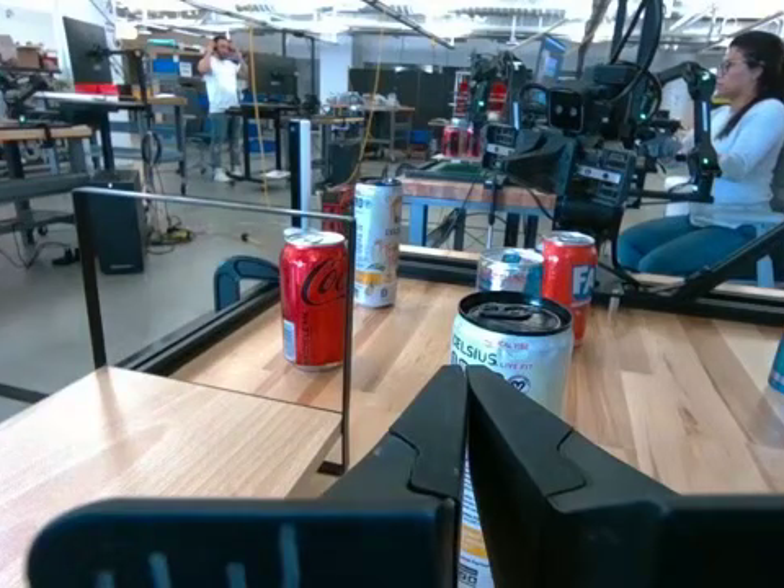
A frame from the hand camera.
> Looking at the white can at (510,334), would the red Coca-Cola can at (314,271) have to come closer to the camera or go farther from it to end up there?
closer
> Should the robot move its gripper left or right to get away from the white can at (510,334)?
left
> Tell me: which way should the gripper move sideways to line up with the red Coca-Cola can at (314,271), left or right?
left
